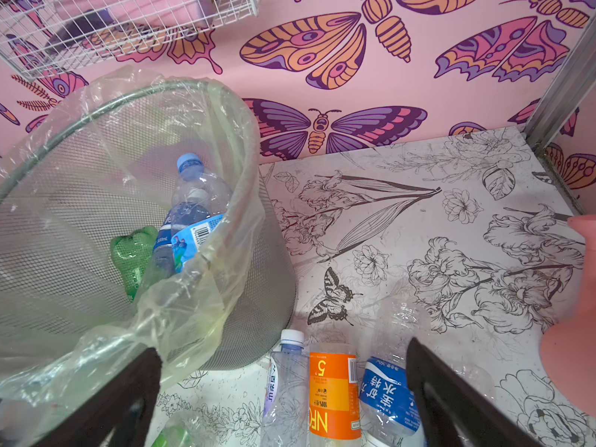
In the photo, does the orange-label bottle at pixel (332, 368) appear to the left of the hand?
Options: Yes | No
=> No
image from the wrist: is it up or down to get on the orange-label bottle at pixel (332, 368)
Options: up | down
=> down
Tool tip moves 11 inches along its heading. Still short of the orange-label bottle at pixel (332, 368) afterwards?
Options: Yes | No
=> No
